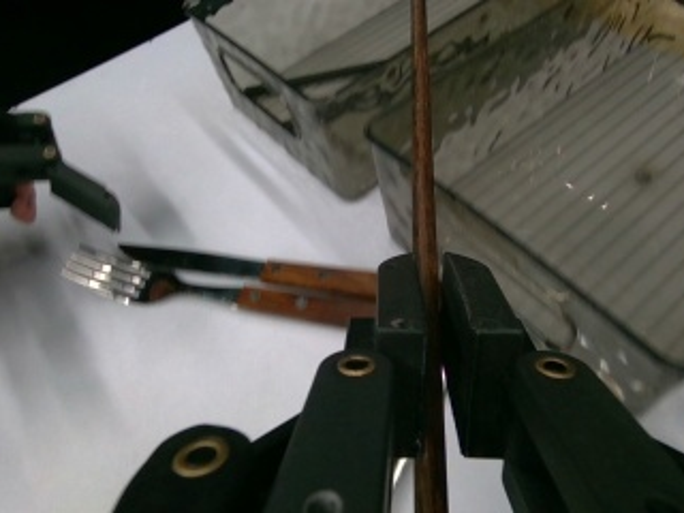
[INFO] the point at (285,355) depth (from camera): 23 cm
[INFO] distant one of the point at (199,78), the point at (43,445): the point at (199,78)
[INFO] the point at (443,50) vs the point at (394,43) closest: the point at (443,50)
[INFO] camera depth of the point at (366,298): 23 cm
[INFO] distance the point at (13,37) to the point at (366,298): 43 cm
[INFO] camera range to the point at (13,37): 44 cm
